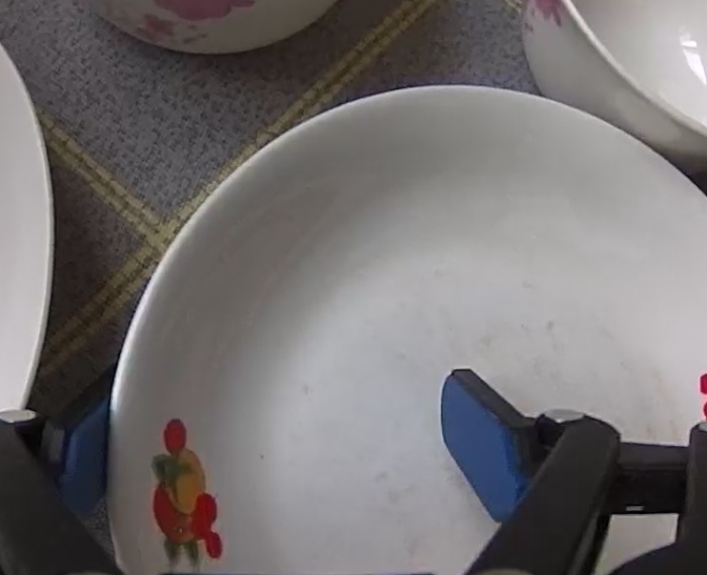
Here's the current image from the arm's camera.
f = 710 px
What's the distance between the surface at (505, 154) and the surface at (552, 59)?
3.9 cm
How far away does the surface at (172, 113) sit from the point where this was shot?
19.3 cm
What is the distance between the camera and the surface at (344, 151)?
16.4 cm
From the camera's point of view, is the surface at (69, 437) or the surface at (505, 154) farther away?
The surface at (505, 154)
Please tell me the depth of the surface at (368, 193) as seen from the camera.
17.0 cm
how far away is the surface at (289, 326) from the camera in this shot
16.5 cm
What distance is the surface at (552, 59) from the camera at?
19.2 cm
